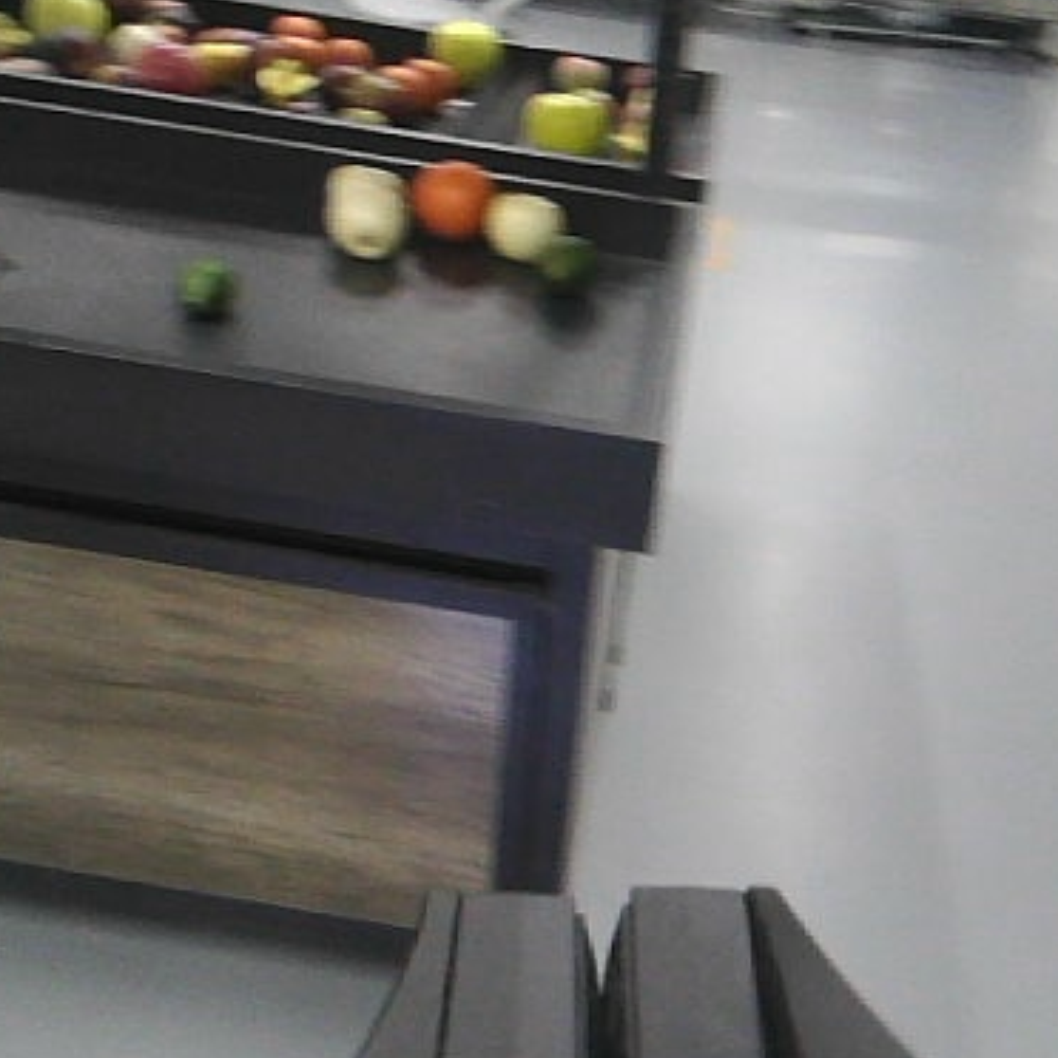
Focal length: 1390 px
Operator: Does the orange at (447, 194) have a width larger than 0.1 meters? Yes or no?
Robot: No.
